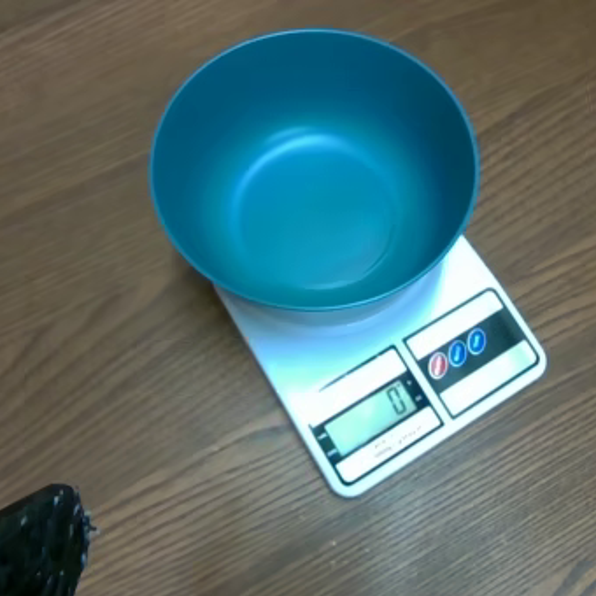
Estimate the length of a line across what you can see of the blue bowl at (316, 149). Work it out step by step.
Physical size: about 16.6 cm
Opposite edges: (151, 170), (477, 170)
Size in the image = 477 - 151 = 326 px
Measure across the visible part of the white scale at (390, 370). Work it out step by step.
Physical size: about 15.1 cm
Opposite edges: (280, 398), (491, 274)
Size in the image = sqrt((491 - 280)^2 + (398 - 274)^2) = 245 px
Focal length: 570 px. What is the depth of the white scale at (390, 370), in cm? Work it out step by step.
Depth = focal length * physical size / size in the image = 570 * 15.1 / 245 = 35.1 cm
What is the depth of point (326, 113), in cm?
35.6
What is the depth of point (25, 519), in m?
0.080
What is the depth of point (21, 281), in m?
0.369
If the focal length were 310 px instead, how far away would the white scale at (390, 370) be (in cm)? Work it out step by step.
Depth = focal length * physical size / size in the image = 310 * 15.1 / 245 = 19.1 cm
